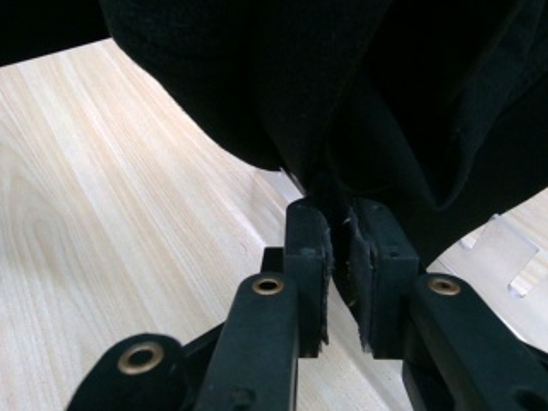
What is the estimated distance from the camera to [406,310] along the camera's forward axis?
0.07 metres

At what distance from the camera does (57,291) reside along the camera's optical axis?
0.792ft

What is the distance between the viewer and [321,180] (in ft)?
0.31

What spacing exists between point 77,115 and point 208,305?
0.22m

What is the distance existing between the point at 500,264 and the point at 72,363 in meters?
0.25

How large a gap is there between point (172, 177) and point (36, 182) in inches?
3.90

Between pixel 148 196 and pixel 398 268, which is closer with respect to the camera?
pixel 398 268

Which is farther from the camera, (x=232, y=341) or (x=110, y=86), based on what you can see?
(x=110, y=86)

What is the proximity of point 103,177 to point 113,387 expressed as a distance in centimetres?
27.2

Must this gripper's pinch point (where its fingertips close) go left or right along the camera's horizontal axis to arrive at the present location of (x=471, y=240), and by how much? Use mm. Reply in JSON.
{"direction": "right", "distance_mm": 107}

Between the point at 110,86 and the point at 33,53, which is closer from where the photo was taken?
the point at 110,86

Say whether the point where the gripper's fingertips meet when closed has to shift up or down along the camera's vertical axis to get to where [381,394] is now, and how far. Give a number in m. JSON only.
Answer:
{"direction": "down", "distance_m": 0.101}

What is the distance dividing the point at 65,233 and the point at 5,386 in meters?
0.10

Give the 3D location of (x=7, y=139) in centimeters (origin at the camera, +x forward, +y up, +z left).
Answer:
(31.9, 5.4, 21.6)

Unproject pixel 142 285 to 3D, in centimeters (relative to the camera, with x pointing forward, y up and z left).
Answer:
(24.5, -5.1, 8.3)

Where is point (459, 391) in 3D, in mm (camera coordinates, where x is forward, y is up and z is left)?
(51, -27, -27)

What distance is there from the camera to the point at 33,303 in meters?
0.24

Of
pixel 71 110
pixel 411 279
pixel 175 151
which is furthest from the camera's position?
pixel 71 110

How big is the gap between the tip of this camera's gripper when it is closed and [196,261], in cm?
16.2

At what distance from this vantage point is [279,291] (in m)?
0.07

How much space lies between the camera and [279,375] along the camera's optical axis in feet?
0.17

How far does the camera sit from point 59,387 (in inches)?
8.24

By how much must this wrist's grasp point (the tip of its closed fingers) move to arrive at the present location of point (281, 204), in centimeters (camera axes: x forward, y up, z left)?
(17.3, 0.7, 1.1)

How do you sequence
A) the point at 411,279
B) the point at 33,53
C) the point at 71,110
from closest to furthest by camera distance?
the point at 411,279
the point at 71,110
the point at 33,53

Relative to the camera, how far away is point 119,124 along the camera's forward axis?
1.095 ft

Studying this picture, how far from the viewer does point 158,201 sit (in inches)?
11.22

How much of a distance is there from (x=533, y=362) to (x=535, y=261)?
0.26 m
